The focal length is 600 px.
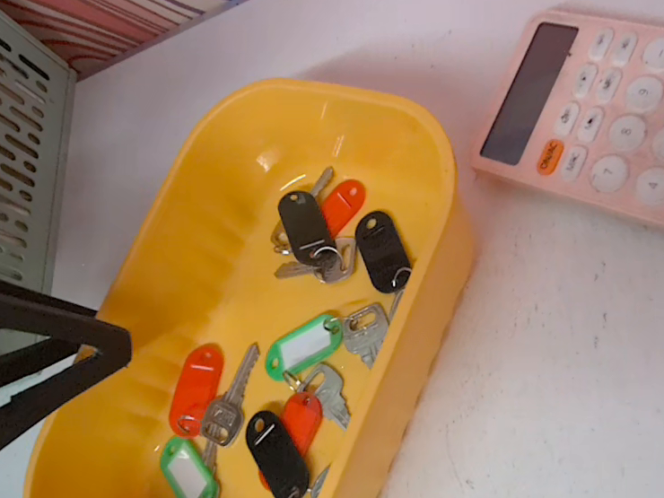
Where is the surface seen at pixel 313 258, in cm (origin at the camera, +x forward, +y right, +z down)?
(34.4, -0.9, 0.7)

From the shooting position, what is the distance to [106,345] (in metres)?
0.308

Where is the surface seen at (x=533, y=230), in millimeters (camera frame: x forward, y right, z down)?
(284, 98, -8)

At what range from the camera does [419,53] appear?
1.212ft

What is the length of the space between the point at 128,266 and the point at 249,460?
116 mm

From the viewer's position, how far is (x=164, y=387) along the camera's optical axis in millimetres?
362

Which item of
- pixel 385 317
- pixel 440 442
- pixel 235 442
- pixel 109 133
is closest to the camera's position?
pixel 440 442

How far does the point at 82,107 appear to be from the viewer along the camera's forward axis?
0.540m

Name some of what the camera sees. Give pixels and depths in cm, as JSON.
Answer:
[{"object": "keys", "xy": [301, 343], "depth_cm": 33.1}, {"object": "pink calculator", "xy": [660, 135], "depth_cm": 25.5}]

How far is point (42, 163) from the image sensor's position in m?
0.500

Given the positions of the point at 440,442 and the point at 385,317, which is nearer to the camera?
the point at 440,442

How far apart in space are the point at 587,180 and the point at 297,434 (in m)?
0.184

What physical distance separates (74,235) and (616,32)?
38.8 cm

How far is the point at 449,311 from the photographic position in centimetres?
27.8

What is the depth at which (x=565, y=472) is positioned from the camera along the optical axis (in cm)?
23.4

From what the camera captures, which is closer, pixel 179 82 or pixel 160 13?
pixel 179 82

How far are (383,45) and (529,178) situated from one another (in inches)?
5.92

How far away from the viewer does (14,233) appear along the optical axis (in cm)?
45.8
